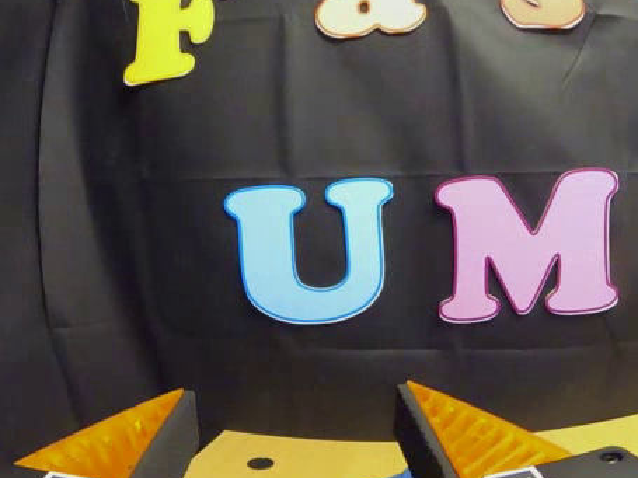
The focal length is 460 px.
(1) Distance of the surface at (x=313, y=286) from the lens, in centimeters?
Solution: 89.3 cm, roughly.
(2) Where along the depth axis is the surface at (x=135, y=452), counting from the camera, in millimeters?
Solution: Roughly 99 mm from the viewpoint.
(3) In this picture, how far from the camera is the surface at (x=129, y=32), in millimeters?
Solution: Maybe 956 mm.
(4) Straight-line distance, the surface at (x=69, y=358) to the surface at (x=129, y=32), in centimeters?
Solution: Somewhere around 92.6 cm.
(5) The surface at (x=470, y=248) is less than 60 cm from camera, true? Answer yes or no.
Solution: no
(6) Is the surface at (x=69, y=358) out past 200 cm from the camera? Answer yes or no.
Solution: no
